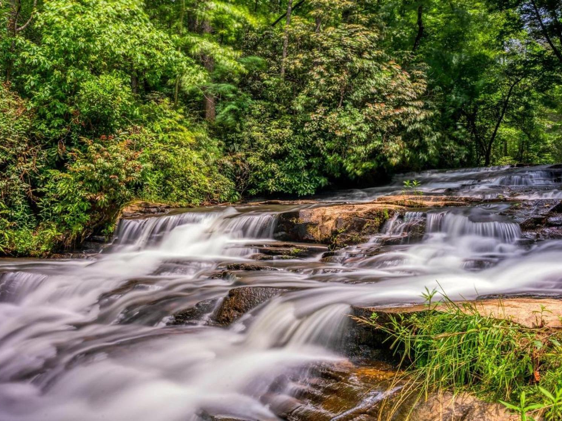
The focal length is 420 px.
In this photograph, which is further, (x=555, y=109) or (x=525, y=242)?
(x=555, y=109)

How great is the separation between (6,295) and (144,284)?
203cm

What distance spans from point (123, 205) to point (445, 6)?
16.5 meters

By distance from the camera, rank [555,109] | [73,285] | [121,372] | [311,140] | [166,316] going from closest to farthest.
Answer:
1. [121,372]
2. [166,316]
3. [73,285]
4. [311,140]
5. [555,109]

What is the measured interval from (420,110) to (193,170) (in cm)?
820

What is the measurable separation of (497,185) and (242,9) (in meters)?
10.1

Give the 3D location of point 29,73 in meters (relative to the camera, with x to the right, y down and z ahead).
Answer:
(-6.29, -3.43, 10.48)

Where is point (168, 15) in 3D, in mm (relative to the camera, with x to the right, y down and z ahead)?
(-4333, -7520, 16192)

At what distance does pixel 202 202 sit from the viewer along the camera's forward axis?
12.5m

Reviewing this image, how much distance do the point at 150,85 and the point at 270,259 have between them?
11352 mm

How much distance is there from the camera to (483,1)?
57.8 feet

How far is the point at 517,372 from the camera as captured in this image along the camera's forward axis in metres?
2.16

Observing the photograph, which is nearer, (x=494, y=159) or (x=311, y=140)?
(x=311, y=140)

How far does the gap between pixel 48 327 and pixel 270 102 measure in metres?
11.4

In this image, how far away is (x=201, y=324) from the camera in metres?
4.50

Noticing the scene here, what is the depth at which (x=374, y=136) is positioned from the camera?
1357 cm

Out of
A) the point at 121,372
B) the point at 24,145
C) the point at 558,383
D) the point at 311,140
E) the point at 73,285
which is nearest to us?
the point at 558,383

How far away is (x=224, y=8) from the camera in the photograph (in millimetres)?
13254

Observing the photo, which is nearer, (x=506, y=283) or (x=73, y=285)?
(x=506, y=283)

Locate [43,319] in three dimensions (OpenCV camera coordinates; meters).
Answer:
(-3.02, 1.39, 5.33)

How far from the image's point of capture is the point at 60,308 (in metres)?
5.73

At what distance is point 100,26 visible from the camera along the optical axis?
10051 mm

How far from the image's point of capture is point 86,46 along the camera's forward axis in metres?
9.86
